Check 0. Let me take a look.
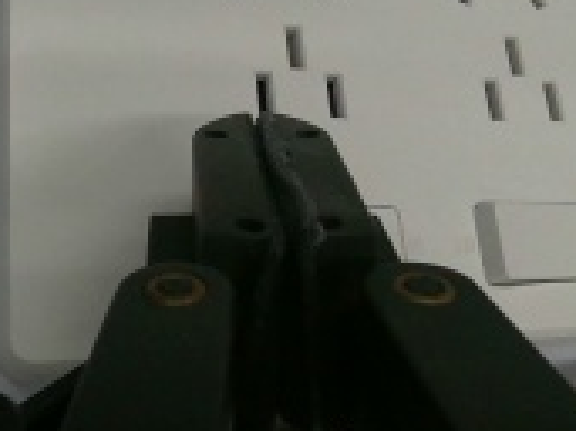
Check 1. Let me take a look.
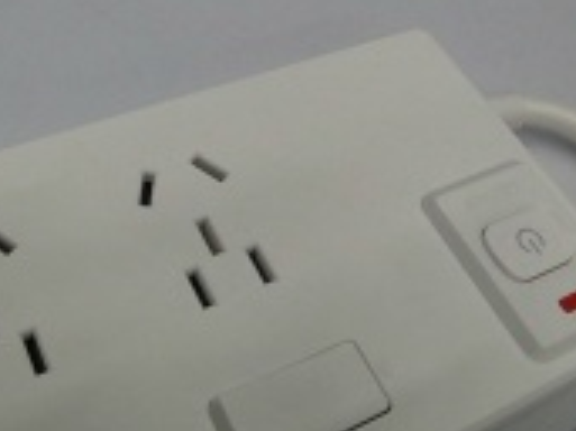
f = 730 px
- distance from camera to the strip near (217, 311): 132 mm
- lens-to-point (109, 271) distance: 132 mm
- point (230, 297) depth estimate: 134 mm
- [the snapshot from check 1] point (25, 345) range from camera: 122 mm
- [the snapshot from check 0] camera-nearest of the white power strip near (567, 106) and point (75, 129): Point (75, 129)
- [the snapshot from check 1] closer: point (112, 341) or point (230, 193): Point (112, 341)
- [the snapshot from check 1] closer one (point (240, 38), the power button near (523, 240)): The power button near (523, 240)
